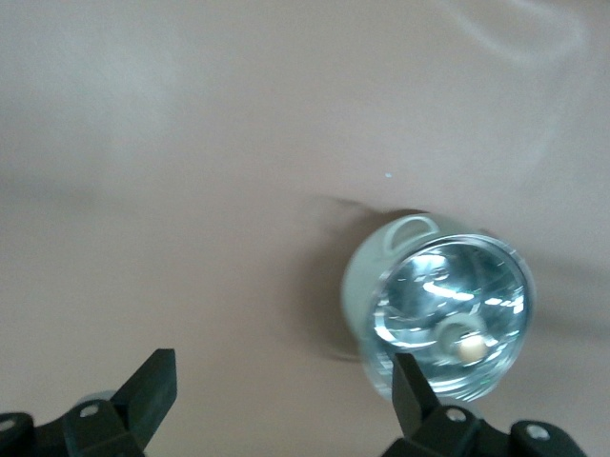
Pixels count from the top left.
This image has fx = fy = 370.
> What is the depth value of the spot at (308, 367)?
Close to 0.634 meters.
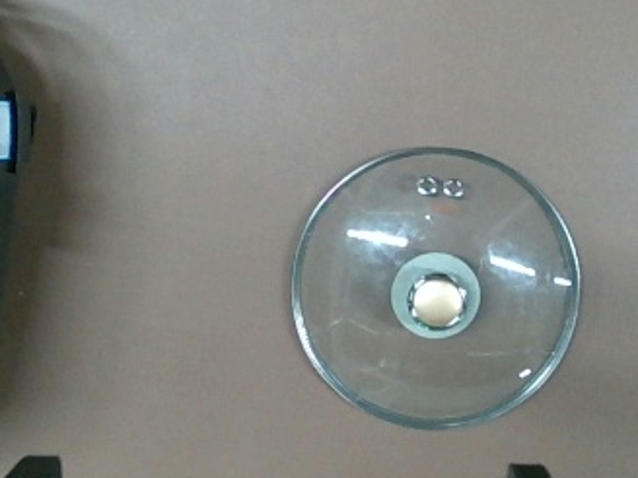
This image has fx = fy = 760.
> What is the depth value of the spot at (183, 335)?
Close to 0.663 meters.
